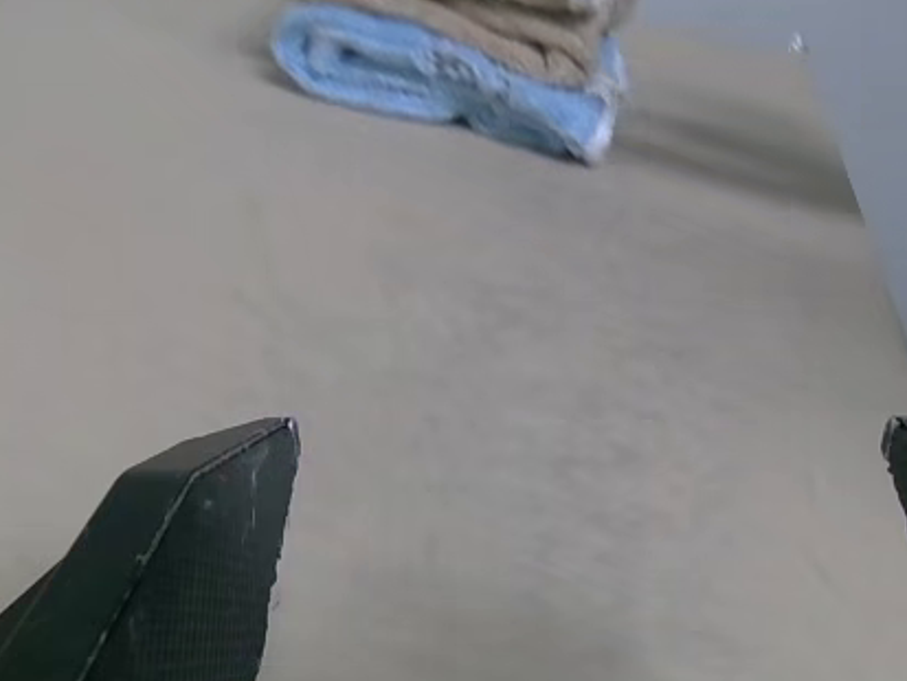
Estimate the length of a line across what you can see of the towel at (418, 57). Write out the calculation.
Real size ≈ 15.4 cm
Edges: (277, 23), (614, 104)
Apparent size = sqrt((614 - 277)^2 + (104 - 23)^2) = 347 px
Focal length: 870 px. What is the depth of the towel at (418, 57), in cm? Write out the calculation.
Distance = focal length * real size / apparent size = 870 * 15.4 / 347 = 38.6 cm
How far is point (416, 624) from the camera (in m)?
0.166
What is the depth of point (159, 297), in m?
0.247
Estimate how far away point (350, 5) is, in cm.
37.9
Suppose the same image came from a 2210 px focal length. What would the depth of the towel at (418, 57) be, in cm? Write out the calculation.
Distance = focal length * real size / apparent size = 2210 * 15.4 / 347 = 98.1 cm
